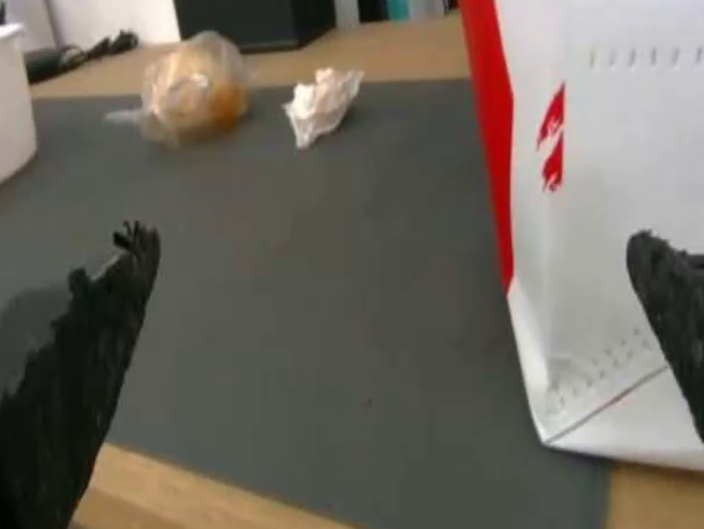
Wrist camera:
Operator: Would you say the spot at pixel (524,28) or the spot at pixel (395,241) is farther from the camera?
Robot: the spot at pixel (395,241)
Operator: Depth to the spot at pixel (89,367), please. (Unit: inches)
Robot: about 3.7 in
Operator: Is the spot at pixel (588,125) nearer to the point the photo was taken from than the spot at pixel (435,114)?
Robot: yes
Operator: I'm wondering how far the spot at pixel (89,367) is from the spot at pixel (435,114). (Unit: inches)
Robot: about 15.3 in
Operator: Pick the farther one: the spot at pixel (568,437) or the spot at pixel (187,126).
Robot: the spot at pixel (187,126)
